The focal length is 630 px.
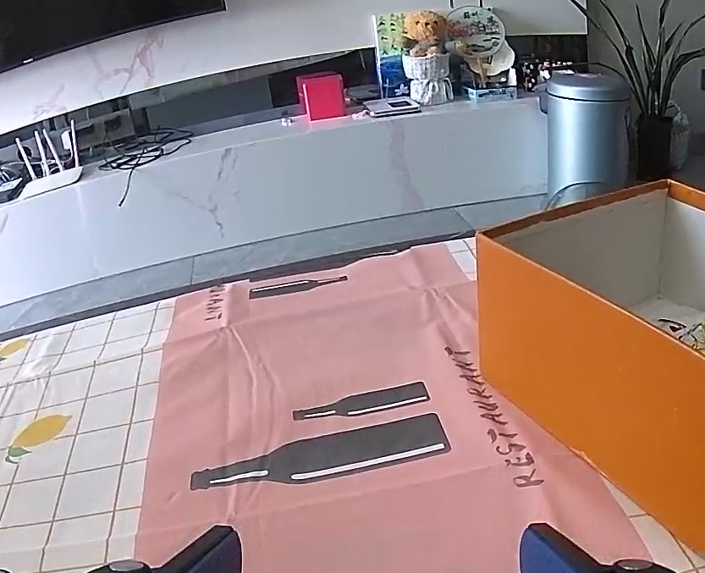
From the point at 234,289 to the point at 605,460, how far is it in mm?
426

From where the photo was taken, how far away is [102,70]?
5.896 feet

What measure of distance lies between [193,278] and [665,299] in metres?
1.40

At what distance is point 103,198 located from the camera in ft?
5.67

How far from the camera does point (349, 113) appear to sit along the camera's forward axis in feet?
6.19

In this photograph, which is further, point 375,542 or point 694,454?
point 375,542

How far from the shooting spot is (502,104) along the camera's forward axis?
1.83 metres

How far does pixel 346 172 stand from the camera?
1.84 metres

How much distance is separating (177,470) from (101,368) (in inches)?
7.26

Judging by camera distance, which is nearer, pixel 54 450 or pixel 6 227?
pixel 54 450

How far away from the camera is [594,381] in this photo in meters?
0.34

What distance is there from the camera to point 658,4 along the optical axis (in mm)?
1987

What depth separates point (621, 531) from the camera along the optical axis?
314mm

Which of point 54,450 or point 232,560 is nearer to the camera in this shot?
point 232,560

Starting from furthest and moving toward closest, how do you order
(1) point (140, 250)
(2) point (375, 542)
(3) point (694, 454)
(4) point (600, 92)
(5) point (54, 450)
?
(1) point (140, 250) > (4) point (600, 92) > (5) point (54, 450) > (2) point (375, 542) > (3) point (694, 454)

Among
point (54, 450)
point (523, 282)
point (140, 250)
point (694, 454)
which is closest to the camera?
point (694, 454)

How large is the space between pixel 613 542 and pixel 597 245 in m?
0.25

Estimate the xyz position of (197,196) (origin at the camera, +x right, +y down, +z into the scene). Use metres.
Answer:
(-0.446, -0.267, 1.785)

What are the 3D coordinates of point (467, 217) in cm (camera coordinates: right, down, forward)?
(33.8, -21.1, 185.3)

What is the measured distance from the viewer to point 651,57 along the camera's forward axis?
189.5cm

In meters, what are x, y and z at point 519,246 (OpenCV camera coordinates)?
(0.116, -0.030, 0.433)

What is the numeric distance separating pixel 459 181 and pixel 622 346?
64.69 inches

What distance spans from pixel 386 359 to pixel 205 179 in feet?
4.58
